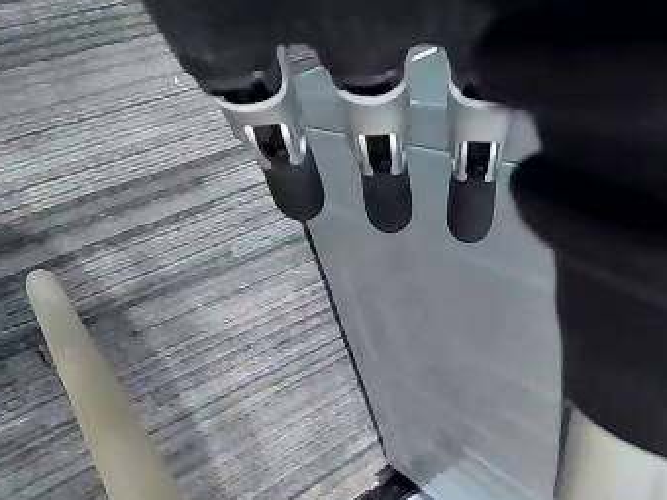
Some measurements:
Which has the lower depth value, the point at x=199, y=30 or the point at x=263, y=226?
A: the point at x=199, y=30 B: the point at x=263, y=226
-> A
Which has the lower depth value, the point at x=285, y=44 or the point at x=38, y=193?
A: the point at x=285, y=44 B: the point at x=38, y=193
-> A
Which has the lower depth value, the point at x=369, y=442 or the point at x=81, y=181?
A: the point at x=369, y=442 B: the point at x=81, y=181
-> B
